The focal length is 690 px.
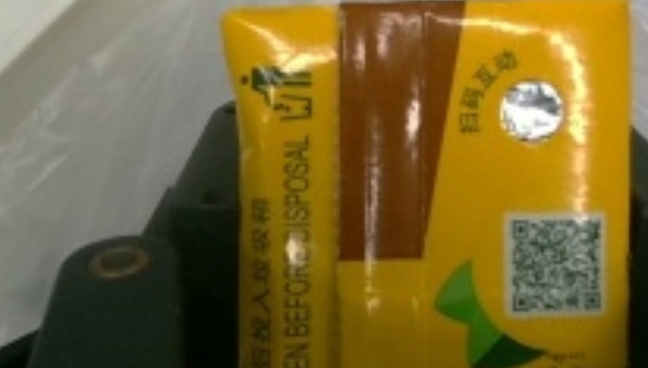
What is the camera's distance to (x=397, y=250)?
0.07 m

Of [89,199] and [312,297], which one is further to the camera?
[89,199]

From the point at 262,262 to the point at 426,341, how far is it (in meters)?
0.02

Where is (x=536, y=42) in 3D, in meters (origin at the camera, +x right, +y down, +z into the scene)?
(0.023, -0.015, 0.071)

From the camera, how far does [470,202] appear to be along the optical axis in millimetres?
73

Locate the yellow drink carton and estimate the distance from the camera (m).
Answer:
(429, 221), 0.074 m

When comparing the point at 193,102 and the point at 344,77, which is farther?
the point at 193,102

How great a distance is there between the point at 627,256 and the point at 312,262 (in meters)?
0.03

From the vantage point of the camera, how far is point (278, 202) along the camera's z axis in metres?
0.08

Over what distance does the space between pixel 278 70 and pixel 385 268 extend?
0.02 metres

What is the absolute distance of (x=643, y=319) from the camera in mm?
77

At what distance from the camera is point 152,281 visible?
7.1 centimetres

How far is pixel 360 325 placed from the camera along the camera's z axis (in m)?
0.08

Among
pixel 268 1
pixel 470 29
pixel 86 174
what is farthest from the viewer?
pixel 86 174

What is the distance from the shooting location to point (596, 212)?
73 millimetres

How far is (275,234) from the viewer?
0.08 m

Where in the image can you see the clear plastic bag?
[95,158]

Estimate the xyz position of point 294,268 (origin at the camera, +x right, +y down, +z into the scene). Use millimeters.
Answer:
(-3, 9, 77)
